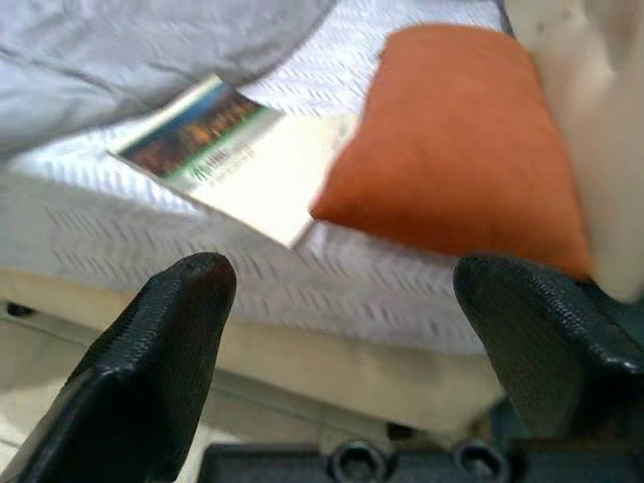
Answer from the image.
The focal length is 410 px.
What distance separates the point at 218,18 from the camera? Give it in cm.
80 cm.
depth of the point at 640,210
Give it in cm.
32 cm.
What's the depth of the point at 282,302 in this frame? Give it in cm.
51 cm.
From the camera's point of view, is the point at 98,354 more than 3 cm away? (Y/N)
Y.
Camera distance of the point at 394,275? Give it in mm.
444 mm.
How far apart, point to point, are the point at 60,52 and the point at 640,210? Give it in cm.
77 cm.
